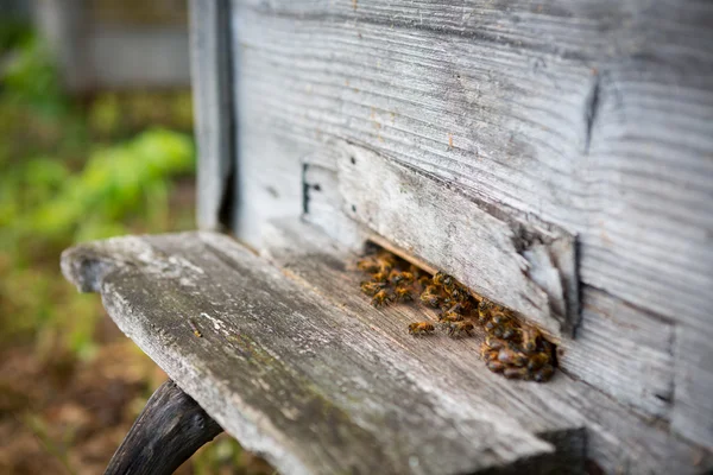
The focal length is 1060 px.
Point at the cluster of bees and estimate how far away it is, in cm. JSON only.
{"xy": [461, 316], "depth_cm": 51.0}
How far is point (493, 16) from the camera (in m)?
0.48
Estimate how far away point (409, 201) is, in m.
0.54
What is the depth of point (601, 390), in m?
0.46
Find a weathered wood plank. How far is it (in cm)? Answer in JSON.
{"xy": [466, 239], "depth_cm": 50.5}
